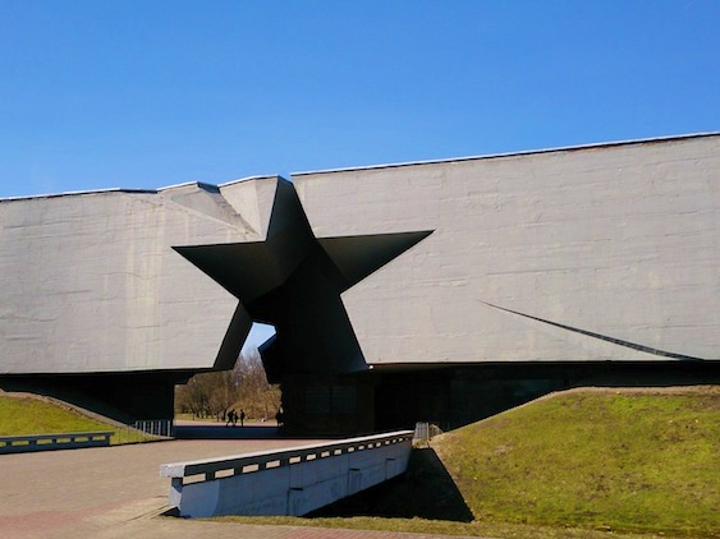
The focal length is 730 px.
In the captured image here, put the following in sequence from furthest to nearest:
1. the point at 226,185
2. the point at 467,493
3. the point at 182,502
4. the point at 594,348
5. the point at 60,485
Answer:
the point at 226,185 → the point at 594,348 → the point at 467,493 → the point at 60,485 → the point at 182,502

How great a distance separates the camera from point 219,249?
34711 mm

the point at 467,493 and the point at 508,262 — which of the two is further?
the point at 508,262

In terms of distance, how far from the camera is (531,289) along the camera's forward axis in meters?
30.8

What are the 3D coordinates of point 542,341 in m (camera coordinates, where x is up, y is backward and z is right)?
(-3.01, -30.36, 7.63)

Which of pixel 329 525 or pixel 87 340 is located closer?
pixel 329 525

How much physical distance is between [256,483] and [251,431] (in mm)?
30292

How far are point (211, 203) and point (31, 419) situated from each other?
13.4 m

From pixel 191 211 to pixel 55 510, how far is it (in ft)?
78.1

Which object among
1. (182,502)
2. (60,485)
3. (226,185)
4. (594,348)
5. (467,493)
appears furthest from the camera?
(226,185)

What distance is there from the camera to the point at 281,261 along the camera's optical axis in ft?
119

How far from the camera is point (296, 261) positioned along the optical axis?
123ft

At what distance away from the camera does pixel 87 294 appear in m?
36.7

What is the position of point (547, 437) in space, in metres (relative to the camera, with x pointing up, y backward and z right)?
(-6.26, -27.08, 7.00)

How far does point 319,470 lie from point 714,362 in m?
18.7

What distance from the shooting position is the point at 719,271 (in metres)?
28.7

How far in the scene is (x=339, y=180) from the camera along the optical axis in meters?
33.5

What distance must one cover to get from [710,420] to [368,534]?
19.8 metres

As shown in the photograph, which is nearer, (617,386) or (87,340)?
(617,386)

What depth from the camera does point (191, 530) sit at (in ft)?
35.3

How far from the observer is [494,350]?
30.8 metres

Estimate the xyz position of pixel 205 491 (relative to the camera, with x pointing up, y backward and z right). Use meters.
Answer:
(-3.83, -12.79, -2.67)

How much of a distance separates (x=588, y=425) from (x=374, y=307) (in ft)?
34.2
